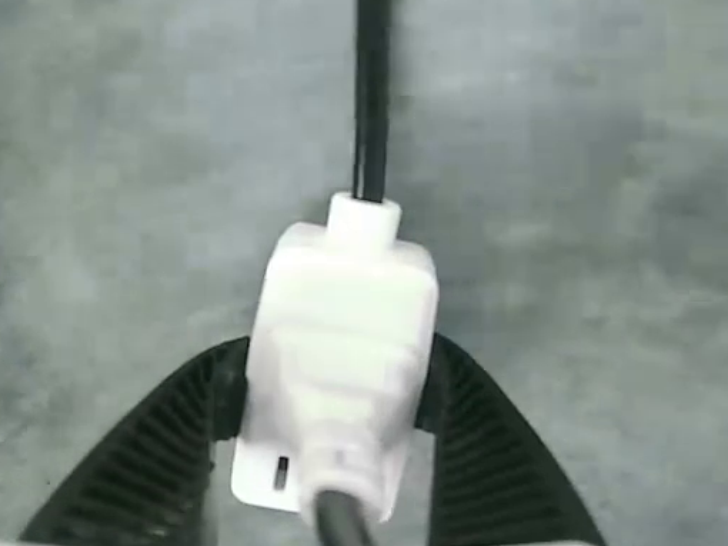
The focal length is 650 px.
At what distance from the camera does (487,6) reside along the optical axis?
4.62 inches

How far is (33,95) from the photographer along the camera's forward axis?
126 mm

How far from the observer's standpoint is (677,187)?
0.12 metres

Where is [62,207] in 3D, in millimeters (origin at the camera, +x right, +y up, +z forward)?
(-62, 13, 131)

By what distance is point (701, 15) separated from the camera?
11.6 centimetres

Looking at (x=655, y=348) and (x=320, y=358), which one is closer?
(x=320, y=358)

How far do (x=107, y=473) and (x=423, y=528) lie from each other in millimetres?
83

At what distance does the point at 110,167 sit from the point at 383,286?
62 millimetres

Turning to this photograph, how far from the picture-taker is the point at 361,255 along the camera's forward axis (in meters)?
0.11

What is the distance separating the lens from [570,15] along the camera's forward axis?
4.57 inches

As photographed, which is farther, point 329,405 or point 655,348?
point 655,348

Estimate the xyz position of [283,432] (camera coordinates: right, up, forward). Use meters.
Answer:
(-0.014, -0.028, 0.116)

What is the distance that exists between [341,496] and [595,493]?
0.08 meters

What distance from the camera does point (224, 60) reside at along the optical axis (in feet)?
0.41

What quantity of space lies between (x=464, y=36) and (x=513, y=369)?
0.07 metres

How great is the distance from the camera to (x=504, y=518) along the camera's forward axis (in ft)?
0.28

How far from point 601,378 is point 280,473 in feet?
0.22

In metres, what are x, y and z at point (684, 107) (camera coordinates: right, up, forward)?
(0.059, 0.030, 0.120)

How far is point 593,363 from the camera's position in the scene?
0.14m

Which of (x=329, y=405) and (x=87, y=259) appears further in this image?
(x=87, y=259)

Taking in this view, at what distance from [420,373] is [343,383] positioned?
14mm
